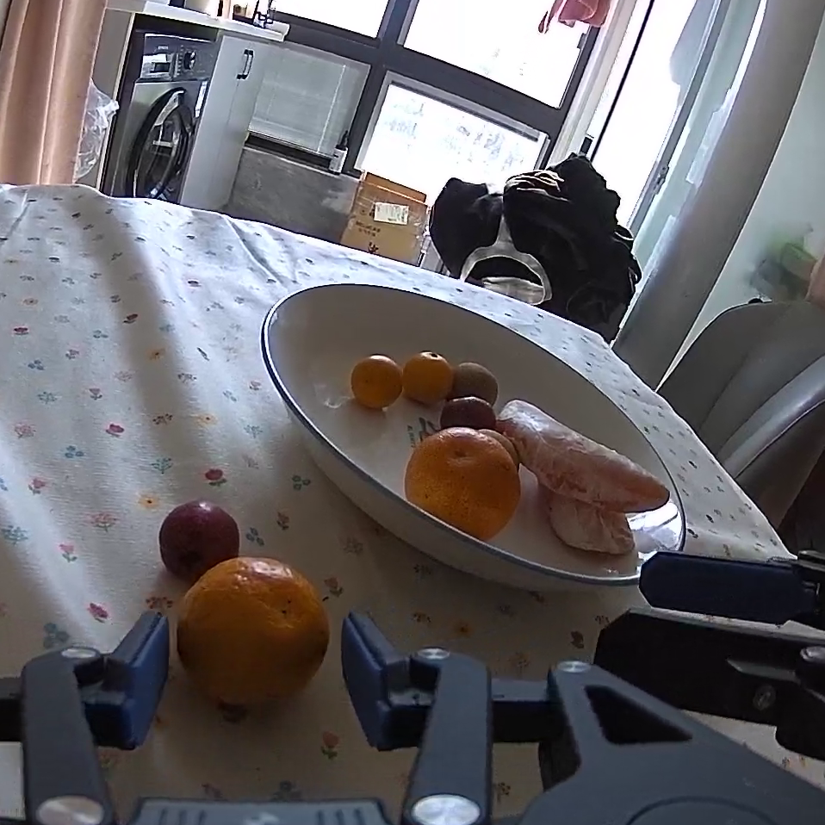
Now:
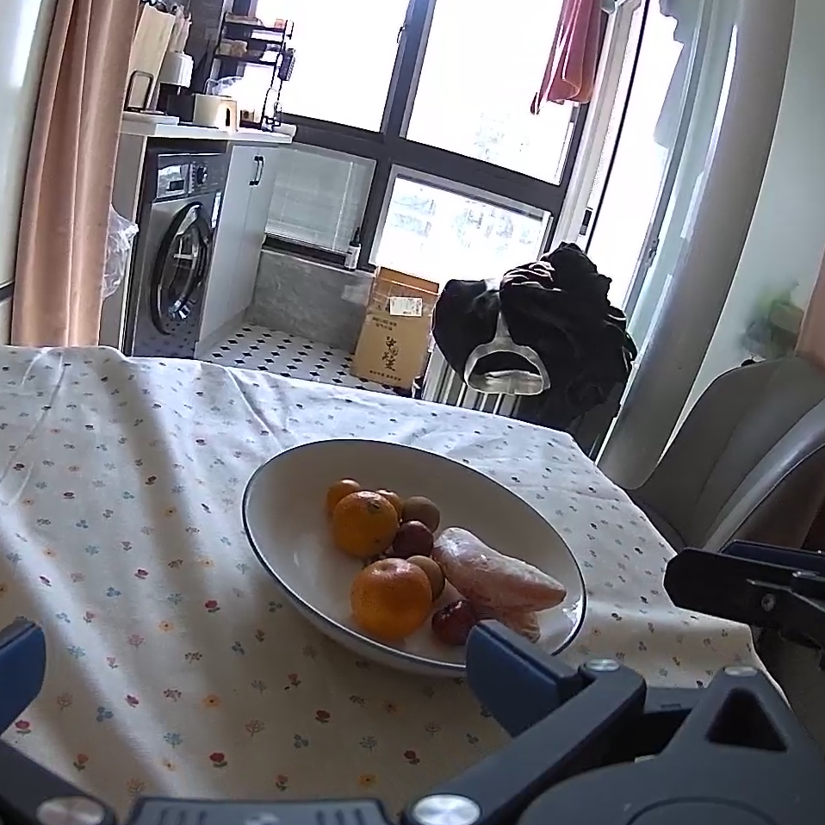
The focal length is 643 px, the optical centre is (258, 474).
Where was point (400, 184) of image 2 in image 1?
[393, 92]
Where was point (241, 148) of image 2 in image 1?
[231, 39]
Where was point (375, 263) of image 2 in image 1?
[362, 169]
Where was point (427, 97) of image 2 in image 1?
[428, 7]
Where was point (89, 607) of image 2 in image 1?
[37, 471]
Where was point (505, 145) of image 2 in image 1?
[506, 63]
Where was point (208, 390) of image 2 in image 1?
[201, 234]
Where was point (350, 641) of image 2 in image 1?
[419, 532]
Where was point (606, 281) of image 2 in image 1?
[615, 197]
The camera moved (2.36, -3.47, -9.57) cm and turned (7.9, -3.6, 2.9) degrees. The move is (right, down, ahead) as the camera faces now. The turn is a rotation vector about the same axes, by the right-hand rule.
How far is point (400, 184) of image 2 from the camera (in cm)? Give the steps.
Match in image 1: (393, 92)
Lens distortion: too large to triangulate
Depth ≈ 263.4 cm
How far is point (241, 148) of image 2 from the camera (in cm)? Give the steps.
Match in image 1: (231, 39)
Lens distortion: too large to triangulate
Depth ≈ 213.1 cm
